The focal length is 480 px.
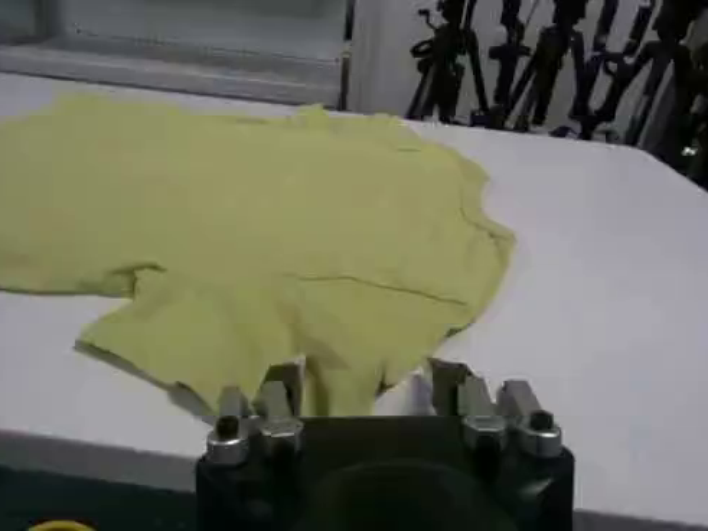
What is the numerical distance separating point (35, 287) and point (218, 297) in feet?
0.348

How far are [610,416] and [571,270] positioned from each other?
147 millimetres

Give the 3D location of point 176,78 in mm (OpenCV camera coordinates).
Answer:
(-420, -441, 1135)

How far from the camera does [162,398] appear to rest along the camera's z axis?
214 mm

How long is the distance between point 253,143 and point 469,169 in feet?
0.772

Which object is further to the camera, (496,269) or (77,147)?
(77,147)

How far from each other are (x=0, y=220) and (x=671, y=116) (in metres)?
1.374

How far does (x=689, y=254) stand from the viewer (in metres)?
0.397

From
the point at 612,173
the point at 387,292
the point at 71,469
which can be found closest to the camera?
the point at 71,469

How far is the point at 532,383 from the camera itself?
244mm

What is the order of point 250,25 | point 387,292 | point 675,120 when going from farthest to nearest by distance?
1. point 250,25
2. point 675,120
3. point 387,292

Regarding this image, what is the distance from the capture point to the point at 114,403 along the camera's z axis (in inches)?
8.27

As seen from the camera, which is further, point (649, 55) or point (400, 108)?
point (400, 108)

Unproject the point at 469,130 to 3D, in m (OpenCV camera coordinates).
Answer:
(0.162, -0.190, 0.675)

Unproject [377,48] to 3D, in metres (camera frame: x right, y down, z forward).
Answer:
(0.073, -0.686, 1.519)

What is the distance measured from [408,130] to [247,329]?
0.450 meters

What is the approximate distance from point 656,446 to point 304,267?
0.706 ft

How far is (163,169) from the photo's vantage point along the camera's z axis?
441mm

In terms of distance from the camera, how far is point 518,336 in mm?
278

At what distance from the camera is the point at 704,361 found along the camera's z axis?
27.3 cm

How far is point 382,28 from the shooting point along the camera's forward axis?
150.2 centimetres

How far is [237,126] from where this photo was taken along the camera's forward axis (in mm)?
564

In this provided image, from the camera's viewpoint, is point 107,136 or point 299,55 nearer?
point 107,136
